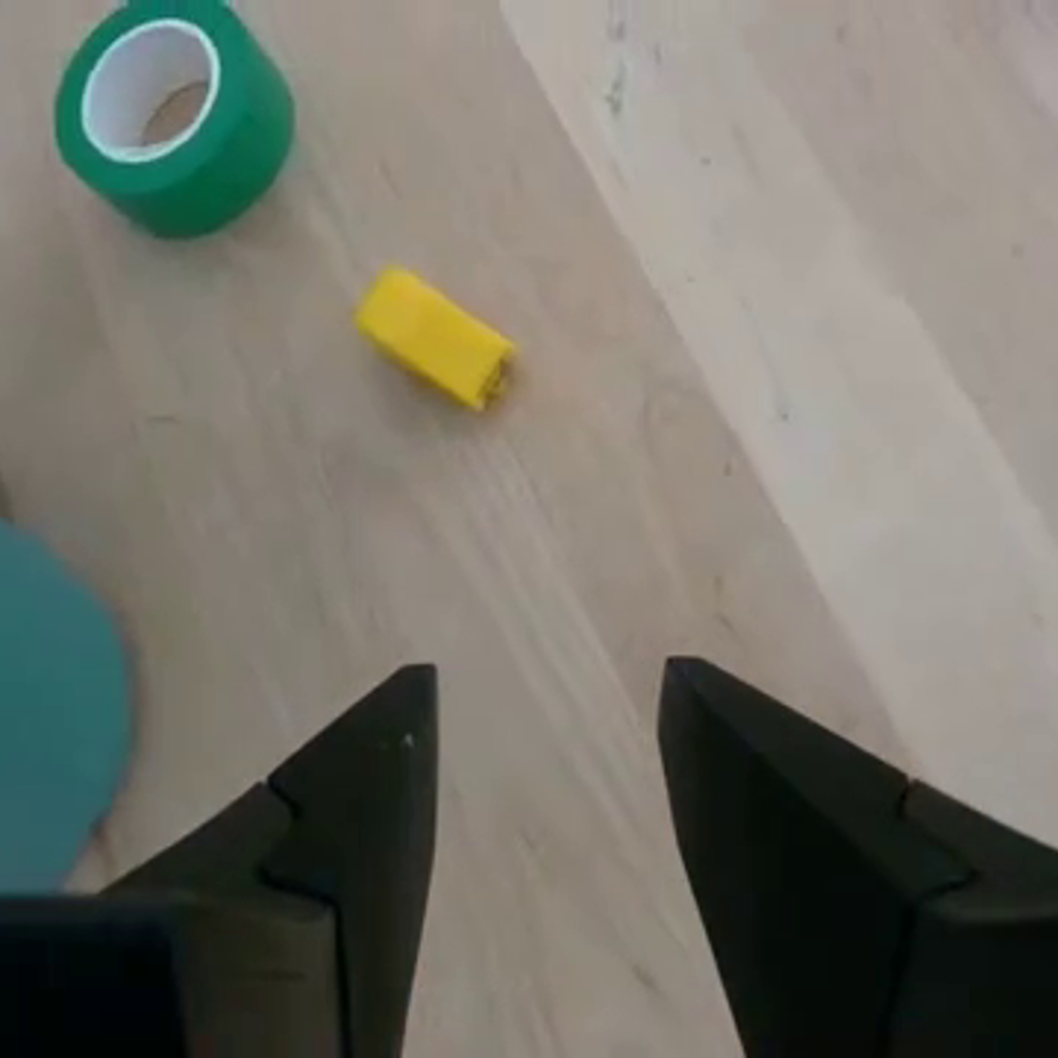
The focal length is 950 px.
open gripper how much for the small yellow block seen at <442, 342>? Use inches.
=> The small yellow block seen at <442, 342>: about 0.7 inches.
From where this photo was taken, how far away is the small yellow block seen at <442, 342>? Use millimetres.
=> Roughly 223 millimetres from the viewpoint.
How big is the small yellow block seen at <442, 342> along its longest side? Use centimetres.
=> 3.7 centimetres, roughly.
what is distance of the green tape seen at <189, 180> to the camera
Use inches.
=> It's roughly 9.9 inches from the lens.
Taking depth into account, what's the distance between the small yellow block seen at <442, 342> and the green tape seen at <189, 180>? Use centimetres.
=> Roughly 8.7 centimetres in a straight line.
